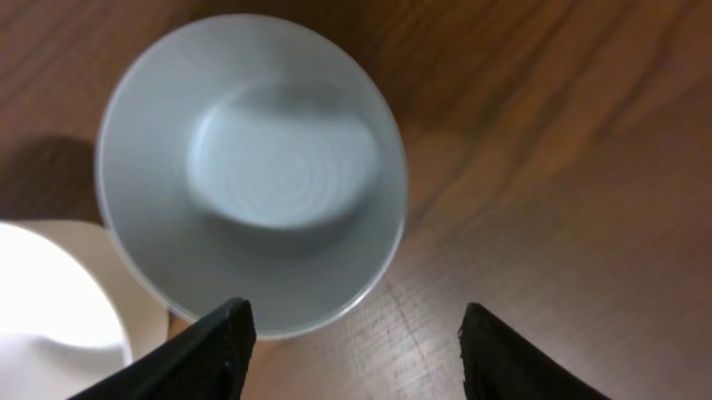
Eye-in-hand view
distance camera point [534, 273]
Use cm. 17.2 cm
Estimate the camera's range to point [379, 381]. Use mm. 193 mm
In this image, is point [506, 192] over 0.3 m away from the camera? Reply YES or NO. NO
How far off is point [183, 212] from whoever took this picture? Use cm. 17.3 cm
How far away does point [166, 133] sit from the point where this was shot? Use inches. 6.5 in
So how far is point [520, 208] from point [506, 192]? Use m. 0.010 m
